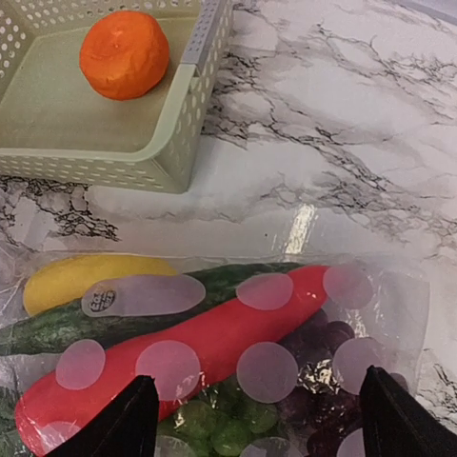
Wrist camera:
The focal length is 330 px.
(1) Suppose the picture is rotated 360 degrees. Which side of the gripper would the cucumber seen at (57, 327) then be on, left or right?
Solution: left
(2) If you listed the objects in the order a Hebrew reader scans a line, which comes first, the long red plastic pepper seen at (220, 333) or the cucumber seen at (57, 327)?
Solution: the long red plastic pepper
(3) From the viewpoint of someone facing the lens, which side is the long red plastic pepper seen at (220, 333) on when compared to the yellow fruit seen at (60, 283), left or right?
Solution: left
